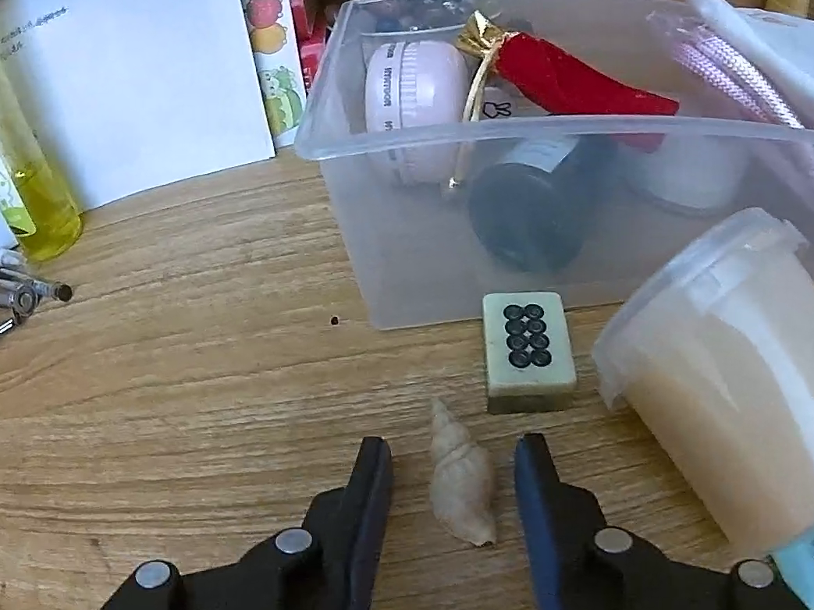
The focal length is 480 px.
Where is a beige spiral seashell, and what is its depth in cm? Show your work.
Pixel: (462, 488)
Edges: (433, 473), (493, 471)
Span in the image = √((493 − 433)² + (473 − 471)²) = 60 px
Physical span ≈ 1.6 cm
Depth = focal length × physical span / span in the image = 480 × 1.6 / 60 = 12.8 cm
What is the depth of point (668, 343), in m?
0.091
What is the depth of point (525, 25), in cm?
21.5
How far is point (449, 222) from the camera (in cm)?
12.5
